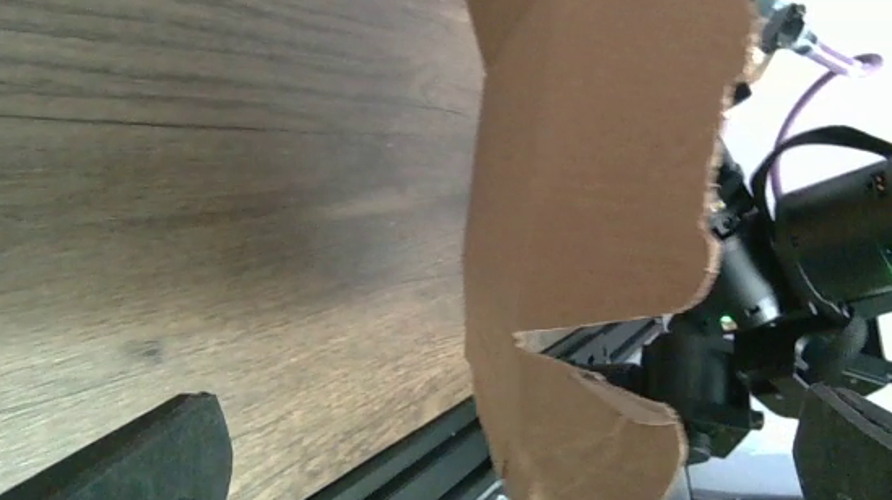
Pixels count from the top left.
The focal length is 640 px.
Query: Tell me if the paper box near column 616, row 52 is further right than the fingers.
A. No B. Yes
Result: B. Yes
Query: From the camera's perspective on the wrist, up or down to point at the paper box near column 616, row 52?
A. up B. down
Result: A. up
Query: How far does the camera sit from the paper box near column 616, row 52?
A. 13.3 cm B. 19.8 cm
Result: A. 13.3 cm
